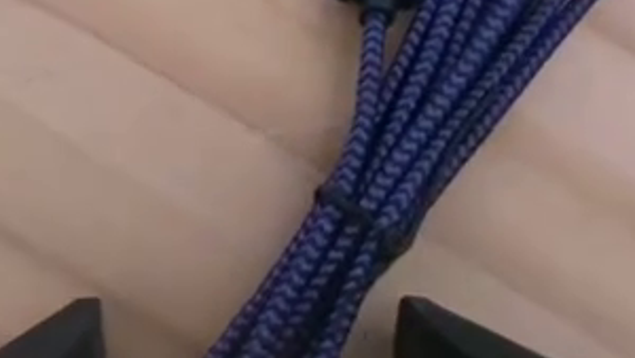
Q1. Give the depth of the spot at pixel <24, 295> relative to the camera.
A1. The depth is 9.9 centimeters.

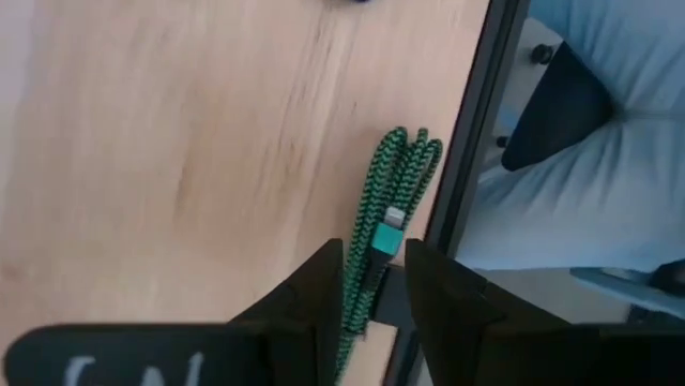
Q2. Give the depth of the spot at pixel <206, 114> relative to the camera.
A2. The depth is 12.1 centimeters.

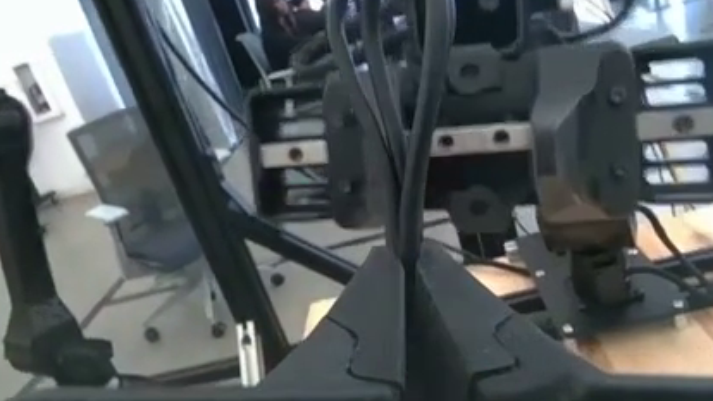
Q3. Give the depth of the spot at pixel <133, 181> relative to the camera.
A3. The depth is 261.0 centimeters.

